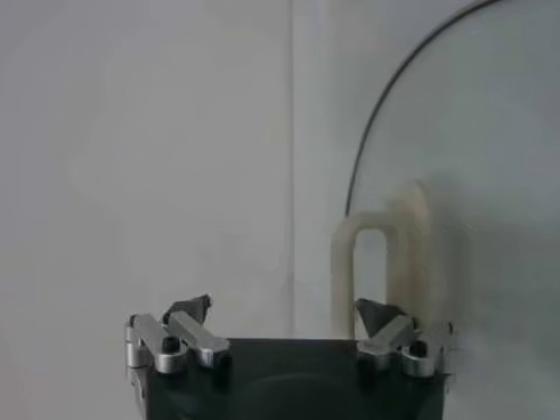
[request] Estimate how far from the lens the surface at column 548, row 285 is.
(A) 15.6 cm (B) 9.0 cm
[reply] A
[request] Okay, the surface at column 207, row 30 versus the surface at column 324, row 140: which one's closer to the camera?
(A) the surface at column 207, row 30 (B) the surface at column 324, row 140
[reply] B
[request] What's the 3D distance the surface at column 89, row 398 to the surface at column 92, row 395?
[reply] 0.7 cm
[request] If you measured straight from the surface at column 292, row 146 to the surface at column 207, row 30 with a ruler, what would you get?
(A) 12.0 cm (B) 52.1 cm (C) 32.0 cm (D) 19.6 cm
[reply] D
